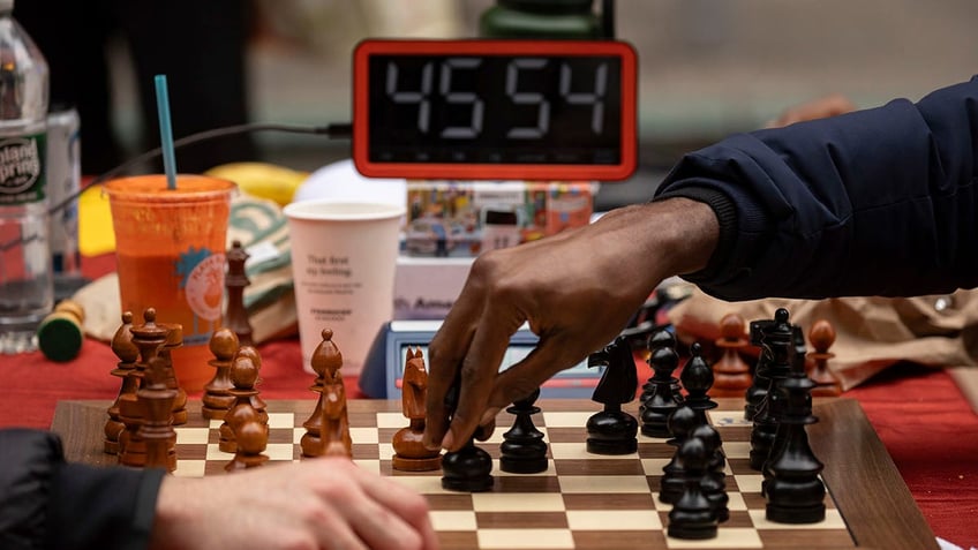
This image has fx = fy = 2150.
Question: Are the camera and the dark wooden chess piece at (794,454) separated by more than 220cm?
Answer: no

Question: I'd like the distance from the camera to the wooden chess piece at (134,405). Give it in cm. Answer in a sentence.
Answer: From the viewpoint of this photo, the wooden chess piece at (134,405) is 126cm away.

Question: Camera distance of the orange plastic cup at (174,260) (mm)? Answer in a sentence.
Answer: Along the camera's viewing axis, the orange plastic cup at (174,260) is 1480mm out.

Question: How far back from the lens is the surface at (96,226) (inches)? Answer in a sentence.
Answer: The z-distance from the camera to the surface at (96,226) is 80in.

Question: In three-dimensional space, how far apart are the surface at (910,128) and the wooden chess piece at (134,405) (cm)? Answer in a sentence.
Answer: The segment joining the surface at (910,128) and the wooden chess piece at (134,405) has a length of 51cm.

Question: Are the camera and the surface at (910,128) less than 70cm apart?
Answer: no

